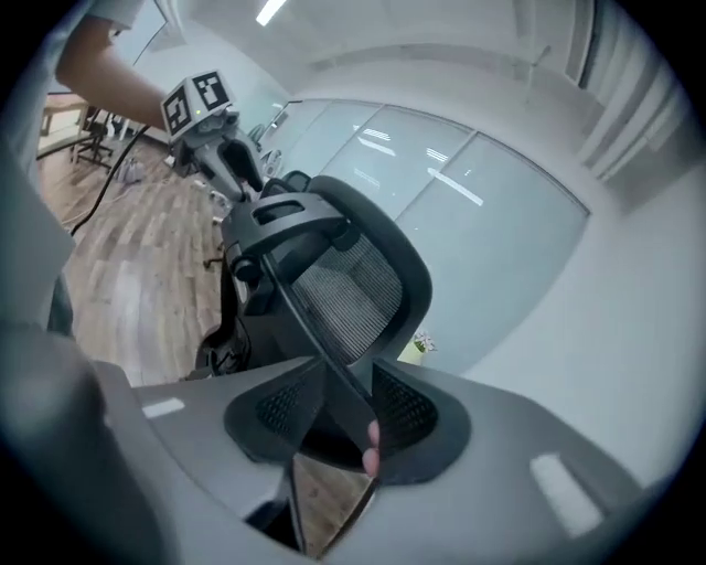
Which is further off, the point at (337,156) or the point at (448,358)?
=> the point at (337,156)
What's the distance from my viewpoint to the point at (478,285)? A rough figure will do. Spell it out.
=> one hundred eleven centimetres
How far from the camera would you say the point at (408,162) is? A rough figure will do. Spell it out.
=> one hundred forty-five centimetres
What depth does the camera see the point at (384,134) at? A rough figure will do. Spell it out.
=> one hundred sixty-two centimetres
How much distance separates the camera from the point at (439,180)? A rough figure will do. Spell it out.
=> one hundred thirty centimetres
